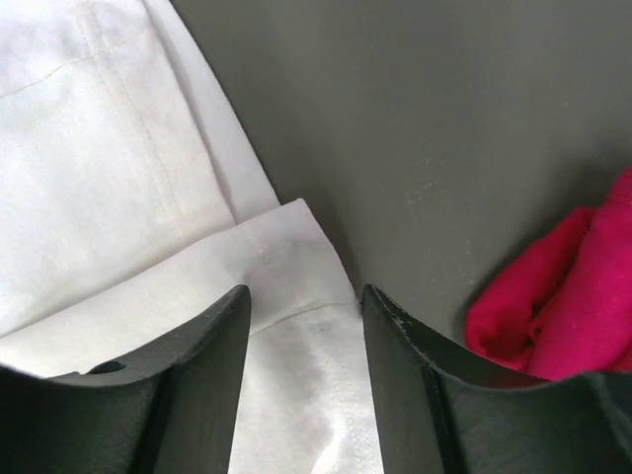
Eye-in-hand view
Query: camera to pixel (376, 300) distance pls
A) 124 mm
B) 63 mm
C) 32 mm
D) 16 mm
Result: A) 124 mm
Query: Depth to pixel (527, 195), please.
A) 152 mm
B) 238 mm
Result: A) 152 mm
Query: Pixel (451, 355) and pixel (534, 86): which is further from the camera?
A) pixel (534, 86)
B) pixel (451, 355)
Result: A) pixel (534, 86)
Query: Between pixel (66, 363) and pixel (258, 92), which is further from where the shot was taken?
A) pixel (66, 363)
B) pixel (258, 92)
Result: A) pixel (66, 363)
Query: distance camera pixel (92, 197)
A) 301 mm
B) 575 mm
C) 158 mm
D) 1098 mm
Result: C) 158 mm
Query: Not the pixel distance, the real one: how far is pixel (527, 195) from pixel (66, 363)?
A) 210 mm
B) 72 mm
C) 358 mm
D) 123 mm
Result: A) 210 mm
